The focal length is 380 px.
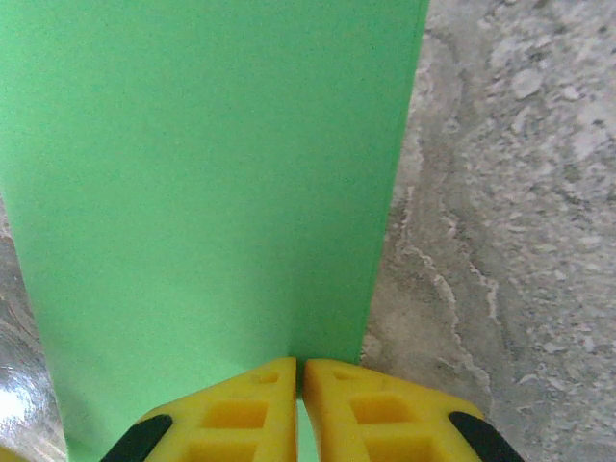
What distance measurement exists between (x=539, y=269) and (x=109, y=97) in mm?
90

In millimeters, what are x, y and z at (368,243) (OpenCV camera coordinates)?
(11, 2, 73)

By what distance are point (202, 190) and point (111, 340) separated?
61 mm

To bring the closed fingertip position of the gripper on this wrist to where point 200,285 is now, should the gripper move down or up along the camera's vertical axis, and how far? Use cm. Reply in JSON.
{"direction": "up", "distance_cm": 2.2}

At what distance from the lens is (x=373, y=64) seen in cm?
6.1

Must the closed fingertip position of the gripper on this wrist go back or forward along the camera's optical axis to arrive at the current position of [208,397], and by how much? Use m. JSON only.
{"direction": "back", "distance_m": 0.023}

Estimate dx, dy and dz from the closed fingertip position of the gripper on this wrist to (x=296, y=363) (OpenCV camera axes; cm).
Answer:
(-0.4, -0.5, -0.7)

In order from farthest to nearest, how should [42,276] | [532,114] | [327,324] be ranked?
[42,276], [327,324], [532,114]

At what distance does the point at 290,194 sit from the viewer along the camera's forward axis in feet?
0.24

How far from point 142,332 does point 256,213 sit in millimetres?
54

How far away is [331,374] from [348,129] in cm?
5.0

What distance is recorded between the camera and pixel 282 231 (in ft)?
0.25

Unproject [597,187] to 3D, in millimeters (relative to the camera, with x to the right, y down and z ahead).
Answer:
(44, -7, 57)

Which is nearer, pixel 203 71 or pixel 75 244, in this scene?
pixel 203 71

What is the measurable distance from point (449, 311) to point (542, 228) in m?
0.02

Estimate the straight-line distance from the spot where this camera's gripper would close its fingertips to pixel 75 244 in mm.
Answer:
71

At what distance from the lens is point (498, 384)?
76 mm

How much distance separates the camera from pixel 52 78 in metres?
0.08

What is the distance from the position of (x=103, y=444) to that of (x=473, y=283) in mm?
137

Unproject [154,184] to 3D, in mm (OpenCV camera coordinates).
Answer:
(-35, -11, 84)

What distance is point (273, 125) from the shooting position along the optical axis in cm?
7.0

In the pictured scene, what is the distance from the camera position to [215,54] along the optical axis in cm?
6.8

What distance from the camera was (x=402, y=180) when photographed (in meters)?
0.07

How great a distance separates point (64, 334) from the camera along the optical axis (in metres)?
0.12

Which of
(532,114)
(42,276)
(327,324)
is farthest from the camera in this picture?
(42,276)

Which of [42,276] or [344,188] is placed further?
[42,276]

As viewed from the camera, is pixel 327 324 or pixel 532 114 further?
pixel 327 324
